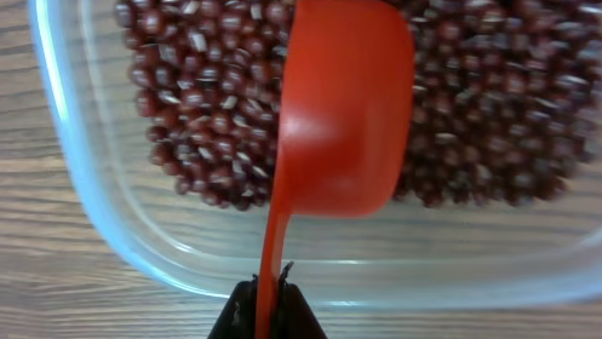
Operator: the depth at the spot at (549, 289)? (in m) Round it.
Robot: 0.19
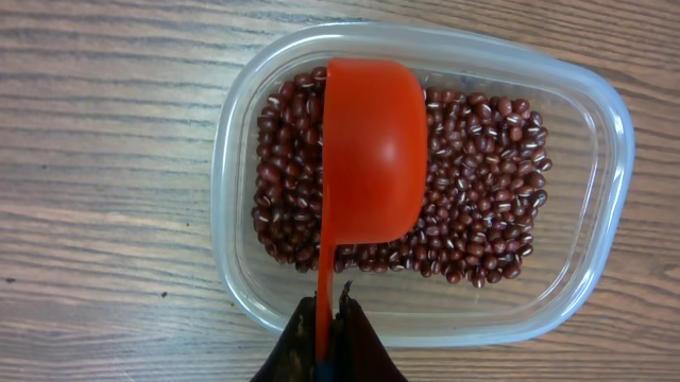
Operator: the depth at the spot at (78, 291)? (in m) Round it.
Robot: 0.19
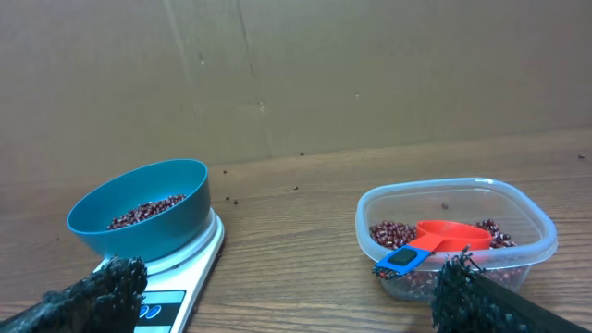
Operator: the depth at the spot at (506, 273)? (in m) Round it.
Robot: 0.24
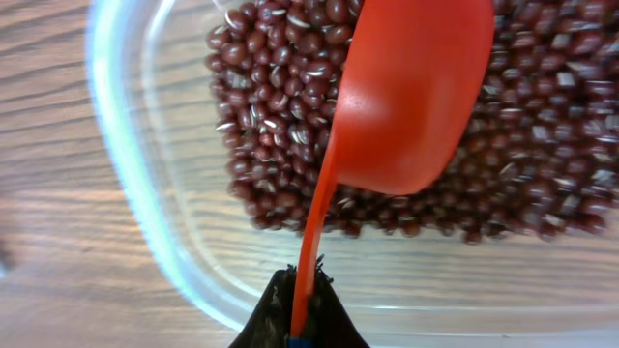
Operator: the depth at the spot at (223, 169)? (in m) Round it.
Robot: 0.16
